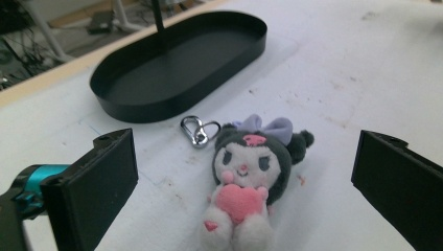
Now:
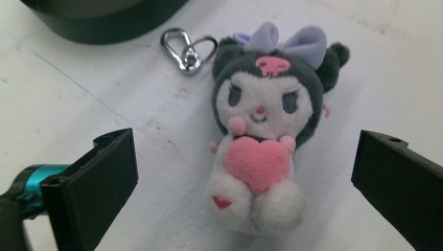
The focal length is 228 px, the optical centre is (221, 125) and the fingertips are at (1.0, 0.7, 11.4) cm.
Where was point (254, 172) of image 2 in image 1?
[234, 205]
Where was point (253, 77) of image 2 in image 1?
[240, 146]
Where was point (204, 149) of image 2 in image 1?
[203, 203]
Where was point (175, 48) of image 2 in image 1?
[190, 129]
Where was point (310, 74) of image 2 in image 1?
[280, 147]
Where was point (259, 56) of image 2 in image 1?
[246, 134]
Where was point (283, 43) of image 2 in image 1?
[264, 127]
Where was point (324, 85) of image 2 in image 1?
[293, 157]
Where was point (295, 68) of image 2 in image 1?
[268, 142]
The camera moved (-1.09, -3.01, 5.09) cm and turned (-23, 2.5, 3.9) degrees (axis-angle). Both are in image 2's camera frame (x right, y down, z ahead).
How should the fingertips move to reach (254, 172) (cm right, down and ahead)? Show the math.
Same point in image 1: (234, 205)
Lens distortion: small
With the camera's turn undone = (234, 205) rotated by (23, -2.5, -3.9) degrees = (226, 110)
Parallax in y = 110 − 172 = -62 px
Pixels from centre = 110 − 125 = -15 px
Depth = (focal length × move down − pixels from centre × move ahead) / parallax = (228 × (-3.01) − (-15) × 5.09) / (-62) = (-686.28 − (-76.35)) / (-62) = -609.93 / (-62) = 9.8 cm
Right of the camera = (x − centre x) × depth / focal length = (254 − 221) × 9.8 / 228 = 1.4 cm
Down from the camera = (y − centre y) × depth / focal length = (172 − 125) × 9.8 / 228 = 2.0 cm
From the fingertips = (right, down, depth) − fingertips = (1.4, 2.0, 9.8) − (1.0, 0.7, 11.4) = (0.4, 1.3, -1.6) cm
If I closed now, would that point be between the fingertips? yes
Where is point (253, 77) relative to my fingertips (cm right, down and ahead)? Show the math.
Same point in image 1: (240, 146)
Lens distortion: small
With the camera's turn undone = (240, 146) rotated by (23, -2.5, -3.9) degrees = (229, 51)
Parallax in y = 51 − 77 = -26 px
Pixels from centre = 51 − 125 = -74 px
Depth = (focal length × move down − pixels from centre × move ahead) / parallax = (228 × (-3.01) − (-74) × 5.09) / (-26) = (-686.28 − (-376.66)) / (-26) = -309.62 / (-26) = 11.9 cm
Right of the camera = (x − centre x) × depth / focal length = (253 − 221) × 11.9 / 228 = 1.7 cm
Down from the camera = (y − centre y) × depth / focal length = (77 − 125) × 11.9 / 228 = -2.5 cm
From the fingertips = (right, down, depth) − fingertips = (1.7, -2.5, 11.9) − (1.0, 0.7, 11.4) = (0.7, -3.2, 0.5) cm
If I closed now, would that point be between the fingertips? no
